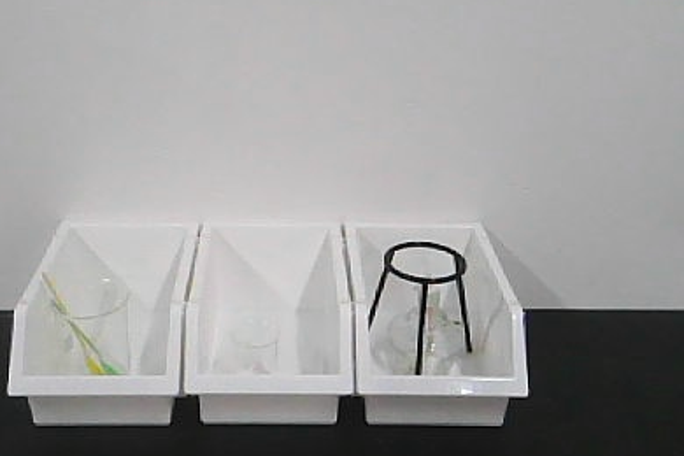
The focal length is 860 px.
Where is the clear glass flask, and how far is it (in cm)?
(444, 332), 90.0 cm
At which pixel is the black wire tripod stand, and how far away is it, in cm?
(451, 277), 97.0 cm
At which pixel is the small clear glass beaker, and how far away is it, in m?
(256, 341), 0.931 m
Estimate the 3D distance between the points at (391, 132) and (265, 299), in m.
0.240
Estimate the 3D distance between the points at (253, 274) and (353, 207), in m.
0.136
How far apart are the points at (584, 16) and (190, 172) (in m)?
0.443
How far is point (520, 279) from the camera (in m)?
0.992
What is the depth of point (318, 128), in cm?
92.4
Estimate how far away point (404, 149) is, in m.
0.929
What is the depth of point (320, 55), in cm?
89.0
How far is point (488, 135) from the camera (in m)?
0.924
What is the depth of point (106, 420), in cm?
81.5
